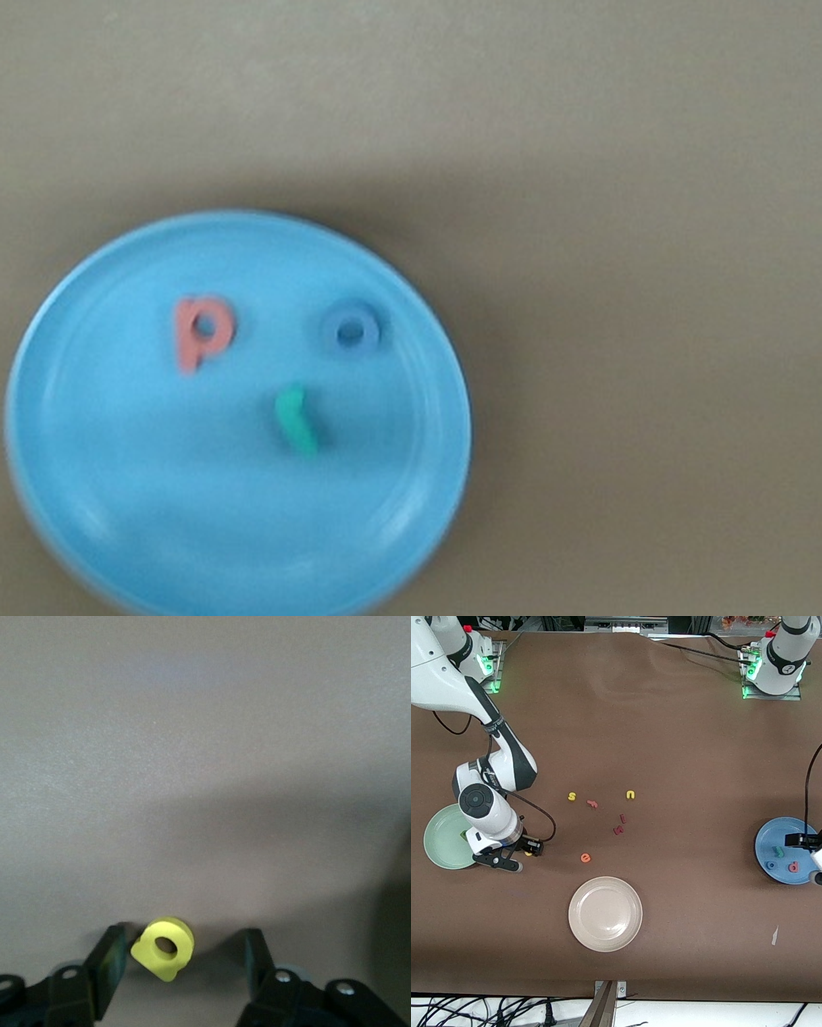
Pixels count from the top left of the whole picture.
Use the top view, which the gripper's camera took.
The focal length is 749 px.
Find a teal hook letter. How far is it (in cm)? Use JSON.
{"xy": [299, 422], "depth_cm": 33.2}
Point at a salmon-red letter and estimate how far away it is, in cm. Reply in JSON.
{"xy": [201, 336], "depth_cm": 32.5}
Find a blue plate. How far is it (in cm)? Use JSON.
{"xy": [164, 503], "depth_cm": 34.9}
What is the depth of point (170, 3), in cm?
28.8
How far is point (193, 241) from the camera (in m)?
0.302
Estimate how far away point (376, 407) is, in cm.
33.3
